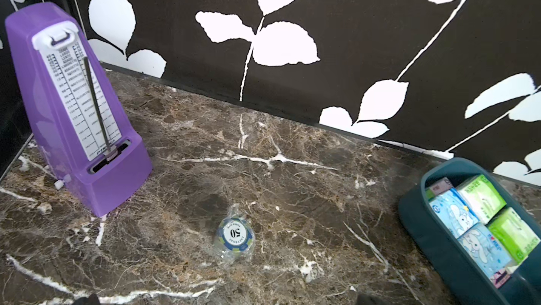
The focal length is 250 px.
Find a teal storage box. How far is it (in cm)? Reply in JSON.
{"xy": [523, 298], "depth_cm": 37.8}
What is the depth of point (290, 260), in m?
0.334
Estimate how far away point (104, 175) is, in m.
0.274
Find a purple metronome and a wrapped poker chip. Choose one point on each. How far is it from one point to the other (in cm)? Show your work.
Purple metronome: at (73, 101), depth ≈ 22.1 cm
Wrapped poker chip: at (234, 234), depth ≈ 28.4 cm
Difference in the image plane ≈ 18.7 cm
Depth difference = 28.4 - 22.1 = 6.3 cm
Total distance = √(difference in the image plane² + depth difference²) = √(18.7² + 6.3²) = 19.7 cm
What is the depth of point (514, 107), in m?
0.419
